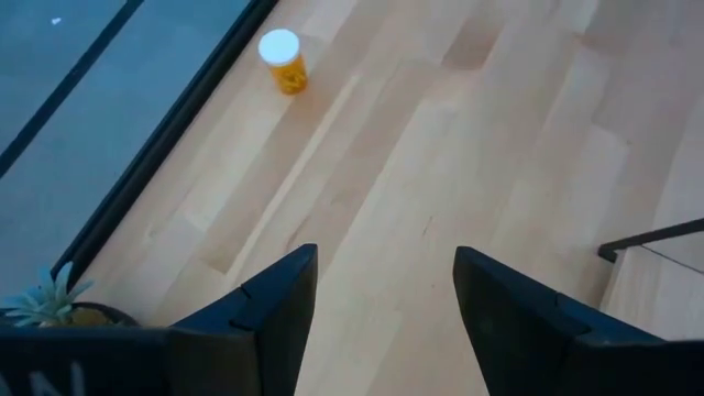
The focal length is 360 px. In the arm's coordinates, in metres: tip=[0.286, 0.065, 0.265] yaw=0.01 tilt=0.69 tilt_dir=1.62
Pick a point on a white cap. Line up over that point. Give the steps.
White cap: pixel (279, 44)
Going straight down, the gripper lands at: (376, 308)
Error right in the picture ~ -0.100 m
Error up in the picture ~ 0.276 m
Picture right, in the arm's axes = (cos(yaw), sin(yaw)) = (cos(0.01), sin(0.01)) = (1.000, 0.010)
Picture up, in the arm's axes = (-sin(yaw), cos(yaw)) = (-0.010, 1.000)
Move = error right * picture right + error up * picture up = -0.100 * (1.000, 0.010) + 0.276 * (-0.010, 1.000) = (-0.103, 0.275) m
Target = tip + move = (0.286, 0.065) + (-0.103, 0.275) = (0.183, 0.340) m
Length of the move = sqrt((-0.103)**2 + 0.275**2) = 0.294 m
Lined up before moving (within 0.02 m)? 0.294 >= 0.02, so no
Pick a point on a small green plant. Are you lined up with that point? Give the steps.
Small green plant: pixel (42, 307)
Going straight down, the gripper lands at: (376, 308)
Error right in the picture ~ -0.291 m
Error up in the picture ~ -0.002 m
Picture right, in the arm's axes = (cos(yaw), sin(yaw)) = (cos(0.01), sin(0.01)) = (1.000, 0.010)
Picture up, in the arm's axes = (-sin(yaw), cos(yaw)) = (-0.010, 1.000)
Move = error right * picture right + error up * picture up = -0.291 * (1.000, 0.010) + (-0.002) * (-0.010, 1.000) = (-0.291, -0.005) m
Target = tip + move = (0.286, 0.065) + (-0.291, -0.005) = (-0.005, 0.060) m
Length of the move = sqrt((-0.291)**2 + (-0.005)**2) = 0.291 m
Lined up (within 0.02 m)? 0.291 >= 0.02, so no
